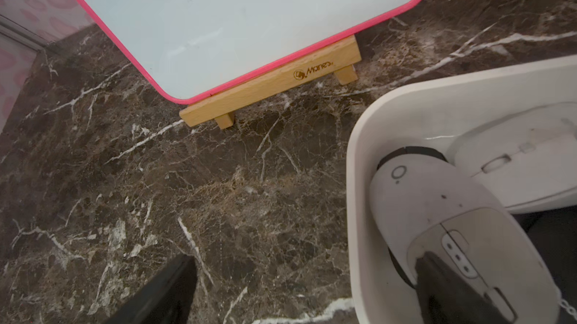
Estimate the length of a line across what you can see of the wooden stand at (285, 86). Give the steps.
Physical size ~ 16.5 cm
Opposite edges: (208, 120), (359, 55)
Apparent size = sqrt((359 - 208)**2 + (120 - 55)**2) = 164 px
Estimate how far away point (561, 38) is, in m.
0.205
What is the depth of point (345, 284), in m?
0.203
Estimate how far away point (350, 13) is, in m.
0.212
